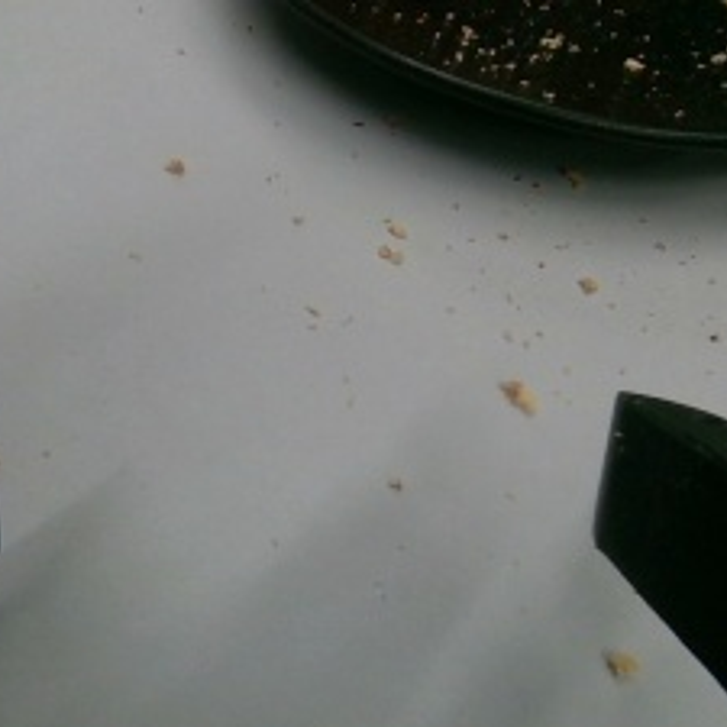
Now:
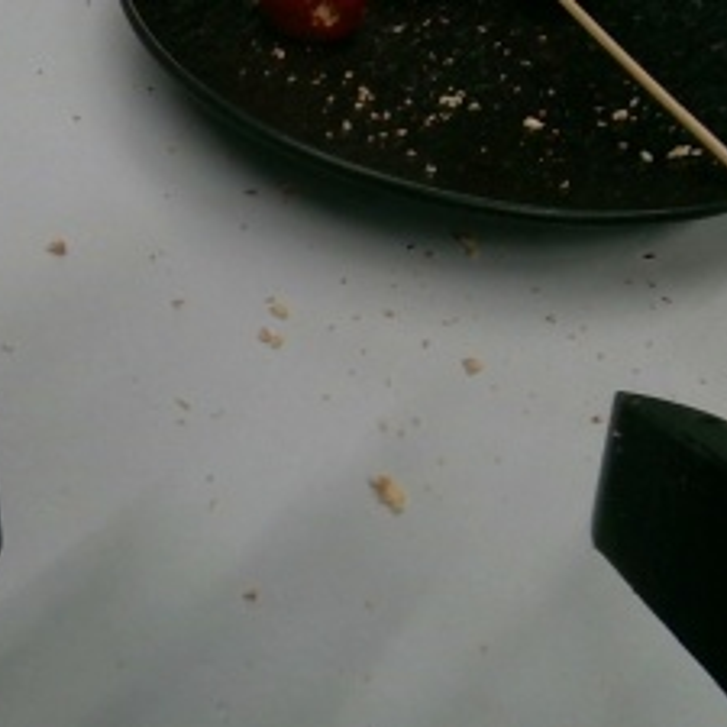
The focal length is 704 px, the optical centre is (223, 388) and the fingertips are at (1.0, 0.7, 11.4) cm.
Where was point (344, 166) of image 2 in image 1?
[463, 85]
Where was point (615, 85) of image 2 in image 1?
[709, 34]
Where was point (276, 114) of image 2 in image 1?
[390, 40]
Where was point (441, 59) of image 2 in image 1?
[536, 6]
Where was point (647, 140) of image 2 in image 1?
out of view
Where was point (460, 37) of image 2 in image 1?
out of view
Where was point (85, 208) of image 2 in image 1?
[197, 133]
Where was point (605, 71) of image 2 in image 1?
[700, 20]
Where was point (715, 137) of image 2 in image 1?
out of view
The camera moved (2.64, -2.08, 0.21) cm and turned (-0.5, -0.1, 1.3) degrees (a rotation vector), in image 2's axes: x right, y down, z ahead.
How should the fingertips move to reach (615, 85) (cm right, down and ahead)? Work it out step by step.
Same point in image 1: (709, 34)
Lens distortion: small
With the camera's turn undone = (709, 34) rotated by (0.5, 0.1, -1.3) degrees = (705, 15)
Shift in x = 705 − 615 = 90 px
Pixels from centre = 705 − 223 = 482 px
Depth = (focal length × move right − pixels from centre × move ahead) / shift = (704 × 2.64 − 482 × 0.21) / 90 = (1858.56 − 101.22) / 90 = 1757.34 / 90 = 19.5 cm
Right of the camera = (x − centre x) × depth / focal length = (615 − 223) × 19.5 / 704 = 10.9 cm
Down from the camera = (y − centre y) × depth / focal length = (85 − 388) × 19.5 / 704 = -8.4 cm
Offset = (right, down, depth) − fingertips = (10.9, -8.4, 19.5) − (1.0, 0.7, 11.4) = (9.9, -9.1, 8.1) cm
Between the fingers? no
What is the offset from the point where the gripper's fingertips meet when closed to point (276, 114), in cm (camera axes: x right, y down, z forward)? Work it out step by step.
Same point in image 1: (390, 40)
Lens distortion: small
With the camera's turn undone = (390, 40) rotated by (0.5, 0.1, -1.3) degrees = (384, 28)
Shift in x = 384 − 276 = 108 px
Pixels from centre = 384 − 223 = 161 px
Depth = (focal length × move right − pixels from centre × move ahead) / shift = (704 × 2.64 − 161 × 0.21) / 108 = (1858.56 − 33.81) / 108 = 1824.75 / 108 = 16.9 cm
Right of the camera = (x − centre x) × depth / focal length = (276 − 223) × 16.9 / 704 = 1.3 cm
Down from the camera = (y − centre y) × depth / focal length = (114 − 388) × 16.9 / 704 = -6.6 cm
Offset = (right, down, depth) − fingertips = (1.3, -6.6, 16.9) − (1.0, 0.7, 11.4) = (0.3, -7.3, 5.5) cm
Between the fingers? no
